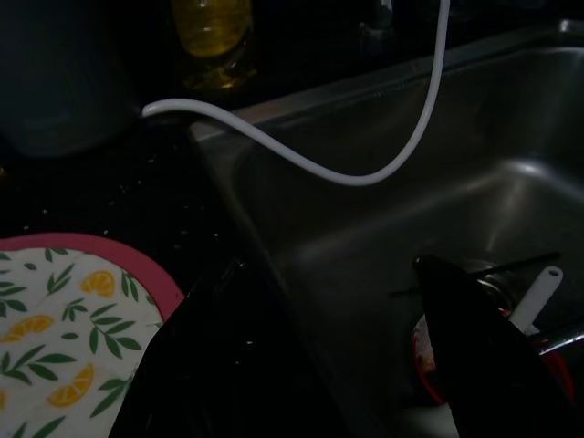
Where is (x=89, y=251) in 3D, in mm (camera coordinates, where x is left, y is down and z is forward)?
(107, 17, 193)

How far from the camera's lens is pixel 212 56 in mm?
358

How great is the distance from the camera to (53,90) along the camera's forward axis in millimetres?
255

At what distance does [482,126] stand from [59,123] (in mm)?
485

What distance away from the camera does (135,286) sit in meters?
0.176

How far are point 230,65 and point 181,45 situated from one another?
0.160 ft

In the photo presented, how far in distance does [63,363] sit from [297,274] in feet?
0.995

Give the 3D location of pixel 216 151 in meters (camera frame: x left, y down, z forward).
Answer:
(0.072, -0.062, 0.344)

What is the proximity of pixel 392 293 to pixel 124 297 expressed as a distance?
1.110 ft

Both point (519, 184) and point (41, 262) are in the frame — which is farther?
point (519, 184)

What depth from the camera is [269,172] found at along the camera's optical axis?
0.372 m

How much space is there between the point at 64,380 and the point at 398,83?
39.5 cm

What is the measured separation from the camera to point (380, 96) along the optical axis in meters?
0.404

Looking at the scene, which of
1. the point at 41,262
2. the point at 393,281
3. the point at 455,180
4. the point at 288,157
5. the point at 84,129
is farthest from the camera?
the point at 455,180

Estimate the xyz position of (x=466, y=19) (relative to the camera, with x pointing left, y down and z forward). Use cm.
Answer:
(-20.9, -24.1, 44.7)

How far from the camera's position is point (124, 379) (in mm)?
151

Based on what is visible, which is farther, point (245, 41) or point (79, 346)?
point (245, 41)

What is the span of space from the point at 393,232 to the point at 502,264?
14.0 centimetres

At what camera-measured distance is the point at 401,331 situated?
0.411 m

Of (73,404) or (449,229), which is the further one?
(449,229)

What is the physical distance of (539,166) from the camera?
1.727 ft

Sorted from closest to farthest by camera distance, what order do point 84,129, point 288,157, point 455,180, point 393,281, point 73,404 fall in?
point 73,404, point 84,129, point 288,157, point 393,281, point 455,180

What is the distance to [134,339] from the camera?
161mm
